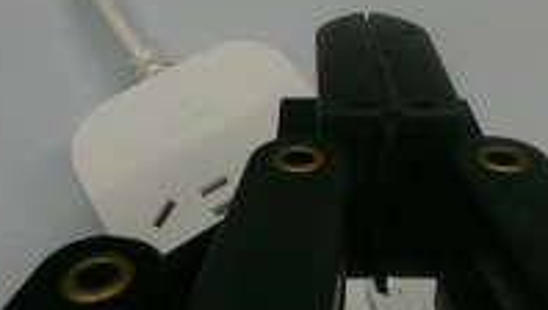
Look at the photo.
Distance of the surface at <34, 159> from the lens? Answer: Approx. 0.198 metres.
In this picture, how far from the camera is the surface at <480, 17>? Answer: Approx. 0.225 metres.
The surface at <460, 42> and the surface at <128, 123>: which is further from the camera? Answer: The surface at <460, 42>.
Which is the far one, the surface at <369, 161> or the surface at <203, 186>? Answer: The surface at <203, 186>.
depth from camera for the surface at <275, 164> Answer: Approx. 0.073 metres.
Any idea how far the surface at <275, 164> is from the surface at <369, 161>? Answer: Approx. 0.014 metres.
